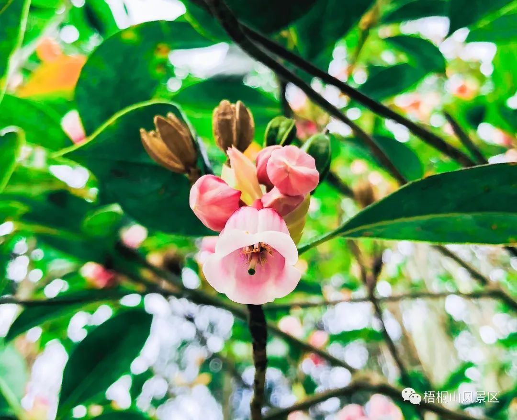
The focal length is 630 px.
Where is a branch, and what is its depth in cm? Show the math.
Location: (387, 298)
Edges: (264, 307), (497, 292)
Apparent span = √((497 - 264)² + (307 - 292)²) = 233 px
Physical span ≈ 7.3 cm
Depth = focal length × physical span / apparent span = 630 × 7.3 / 233 = 19.7 cm
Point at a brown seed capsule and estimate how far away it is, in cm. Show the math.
Location: (172, 146)
Edges: (154, 118), (197, 178)
Apparent span = √((197 - 154)² + (178 - 118)²) = 74 px
Physical span ≈ 1.2 cm
Depth = focal length × physical span / apparent span = 630 × 1.2 / 74 = 10.2 cm
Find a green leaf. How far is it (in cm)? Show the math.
Location: (139, 171)
Edges: (105, 123), (185, 234)
Apparent span = √((185 - 105)² + (234 - 123)²) = 137 px
Physical span ≈ 2.5 cm
Depth = focal length × physical span / apparent span = 630 × 2.5 / 137 = 11.5 cm
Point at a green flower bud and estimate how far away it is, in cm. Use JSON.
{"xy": [319, 153], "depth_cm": 10.8}
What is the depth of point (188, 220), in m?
0.118
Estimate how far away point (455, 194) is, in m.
0.097
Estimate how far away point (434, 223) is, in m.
0.101
